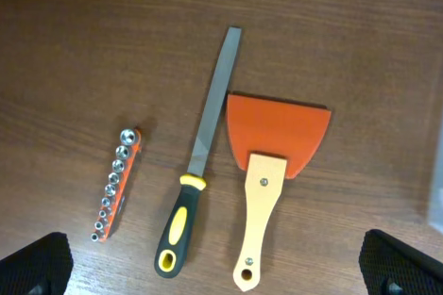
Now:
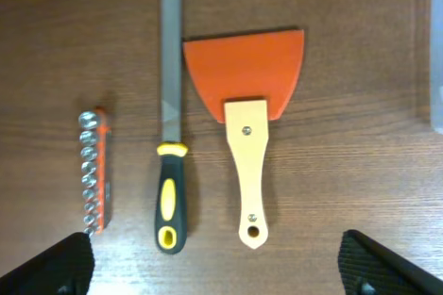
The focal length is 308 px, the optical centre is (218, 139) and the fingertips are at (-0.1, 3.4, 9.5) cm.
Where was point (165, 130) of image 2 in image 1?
[191, 163]
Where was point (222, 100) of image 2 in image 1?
[249, 150]
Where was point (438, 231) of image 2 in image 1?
out of view
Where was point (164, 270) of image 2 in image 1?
[151, 292]
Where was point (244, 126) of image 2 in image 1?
[262, 177]
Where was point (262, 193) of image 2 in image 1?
[263, 241]
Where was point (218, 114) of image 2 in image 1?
[242, 161]
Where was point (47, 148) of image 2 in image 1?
[78, 151]
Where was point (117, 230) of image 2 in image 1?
[118, 242]
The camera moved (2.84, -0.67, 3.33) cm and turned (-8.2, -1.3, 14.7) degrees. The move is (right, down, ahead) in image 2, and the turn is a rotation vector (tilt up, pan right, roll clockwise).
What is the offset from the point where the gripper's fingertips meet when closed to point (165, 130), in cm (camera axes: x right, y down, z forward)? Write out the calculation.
Same point in image 1: (191, 163)
Lens distortion: small
Without the rotation = (191, 163) rotated by (8.2, 1.3, -14.7) degrees = (199, 124)
Parallax in x = 199 - 165 = 34 px
Pixels from centre = 199 - 218 = -19 px
Depth = (focal length * move right - pixels from centre * move ahead) / parallax = (308 * 2.84 - (-19) * 3.33) / 34 = (874.72 - (-63.27)) / 34 = 937.99 / 34 = 27.6 cm
Right of the camera = (x - centre x) * depth / focal length = (165 - 218) * 27.6 / 308 = -4.7 cm
Down from the camera = (y - centre y) * depth / focal length = (130 - 139) * 27.6 / 308 = -0.8 cm
Offset = (right, down, depth) - fingertips = (-4.7, -0.8, 27.6) - (-0.1, 3.4, 9.5) = (-4.6, -4.2, 18.1) cm
Between the fingers? no
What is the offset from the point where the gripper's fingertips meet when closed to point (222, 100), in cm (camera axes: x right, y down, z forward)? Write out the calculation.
Same point in image 1: (249, 150)
Lens distortion: small
Without the rotation = (249, 150) rotated by (8.2, 1.3, -14.7) degrees = (252, 97)
Parallax in x = 252 - 222 = 30 px
Pixels from centre = 252 - 218 = 34 px
Depth = (focal length * move right - pixels from centre * move ahead) / parallax = (308 * 2.84 - 34 * 3.33) / 30 = (874.72 - 113.22) / 30 = 761.5 / 30 = 25.4 cm
Right of the camera = (x - centre x) * depth / focal length = (222 - 218) * 25.4 / 308 = 0.3 cm
Down from the camera = (y - centre y) * depth / focal length = (100 - 139) * 25.4 / 308 = -3.2 cm
Offset = (right, down, depth) - fingertips = (0.3, -3.2, 25.4) - (-0.1, 3.4, 9.5) = (0.4, -6.6, 15.9) cm
Between the fingers? no
